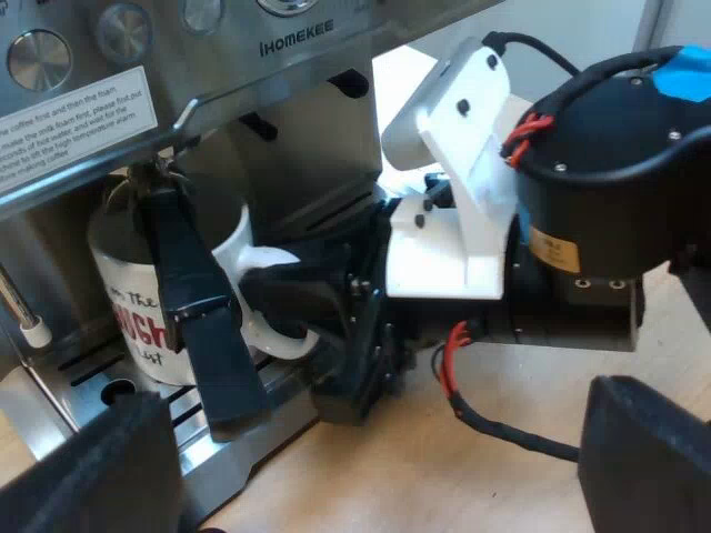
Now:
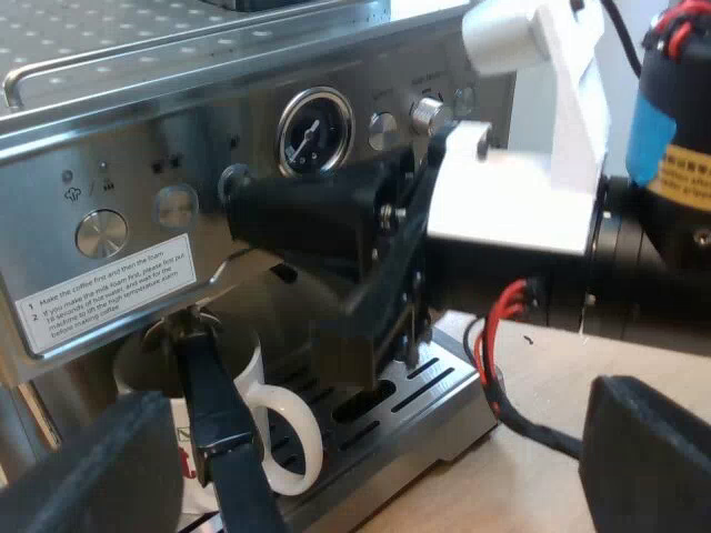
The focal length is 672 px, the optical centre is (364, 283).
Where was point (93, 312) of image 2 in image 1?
[39, 157]
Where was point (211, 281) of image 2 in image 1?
[176, 127]
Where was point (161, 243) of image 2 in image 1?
[112, 77]
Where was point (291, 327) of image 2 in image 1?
[273, 193]
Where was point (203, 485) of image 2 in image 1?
[177, 352]
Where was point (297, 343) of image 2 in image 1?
[280, 212]
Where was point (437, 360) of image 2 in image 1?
hidden
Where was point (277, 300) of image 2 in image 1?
[256, 163]
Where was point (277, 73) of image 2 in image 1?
out of view
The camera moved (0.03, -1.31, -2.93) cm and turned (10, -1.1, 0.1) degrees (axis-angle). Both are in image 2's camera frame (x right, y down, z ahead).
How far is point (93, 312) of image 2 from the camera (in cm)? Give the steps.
In image 1: (39, 157)
Lens distortion: small
With the camera's turn undone = (39, 157) rotated by (-10, 1.1, -0.1) degrees = (60, 277)
Shift in y = 277 − 312 = -35 px
Pixels from centre = 277 − 283 = -6 px
Depth = (focal length × move down − pixels from centre × move ahead) ÷ shift = (672 × (-1.31) − (-6) × (-2.93)) ÷ (-35) = (-880.32 − 17.58) ÷ (-35) = -897.9 ÷ (-35) = 25.7 cm
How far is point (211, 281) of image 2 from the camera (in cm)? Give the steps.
In image 1: (176, 127)
Lens distortion: small
With the camera's turn undone = (176, 127) rotated by (-10, 1.1, -0.1) degrees = (194, 248)
Shift in y = 248 − 281 = -33 px
Pixels from centre = 248 − 283 = -35 px
Depth = (focal length × move down − pixels from centre × move ahead) ÷ shift = (672 × (-1.31) − (-35) × (-2.93)) ÷ (-33) = (-880.32 − 102.55) ÷ (-33) = -982.87 ÷ (-33) = 29.8 cm
